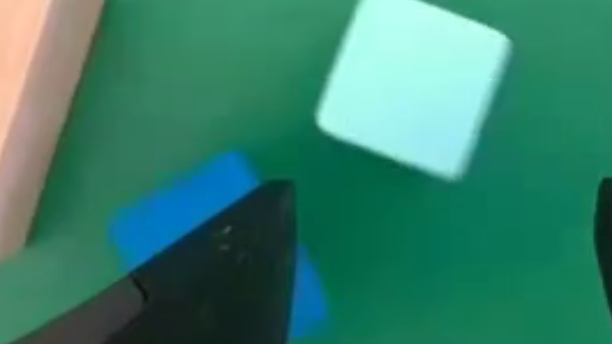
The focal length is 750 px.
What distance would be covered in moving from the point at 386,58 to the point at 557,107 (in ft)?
0.175

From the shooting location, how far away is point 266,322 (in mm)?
90

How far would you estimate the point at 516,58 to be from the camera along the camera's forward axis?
0.165 m

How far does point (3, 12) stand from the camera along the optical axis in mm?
139

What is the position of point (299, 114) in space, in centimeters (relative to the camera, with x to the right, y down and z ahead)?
(-0.1, -1.3, 16.7)

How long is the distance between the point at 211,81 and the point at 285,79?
0.016 m

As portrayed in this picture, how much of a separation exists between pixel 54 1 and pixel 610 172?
123mm

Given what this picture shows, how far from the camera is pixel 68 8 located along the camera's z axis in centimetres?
14.8

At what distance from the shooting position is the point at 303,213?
0.169 metres

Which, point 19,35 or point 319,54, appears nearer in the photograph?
point 19,35

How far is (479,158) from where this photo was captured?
16.7 centimetres

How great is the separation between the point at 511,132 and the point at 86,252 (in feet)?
0.319

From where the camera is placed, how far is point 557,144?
0.166 m

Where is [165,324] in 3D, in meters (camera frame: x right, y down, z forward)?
(-0.012, 0.013, 0.069)

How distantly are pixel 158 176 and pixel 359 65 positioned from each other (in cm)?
5.7

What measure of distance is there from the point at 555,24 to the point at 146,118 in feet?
0.309

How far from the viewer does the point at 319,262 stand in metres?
0.169

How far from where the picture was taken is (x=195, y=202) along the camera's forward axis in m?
0.159

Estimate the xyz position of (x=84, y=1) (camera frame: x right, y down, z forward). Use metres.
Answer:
(-0.045, -0.035, 0.155)
